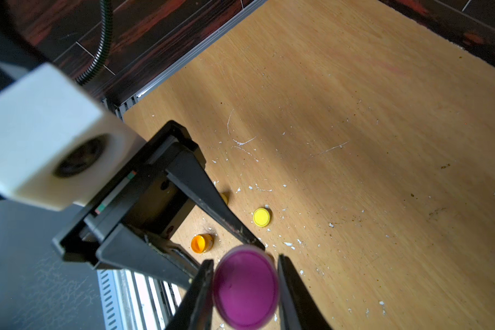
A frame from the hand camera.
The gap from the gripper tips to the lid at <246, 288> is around 0.5 in.
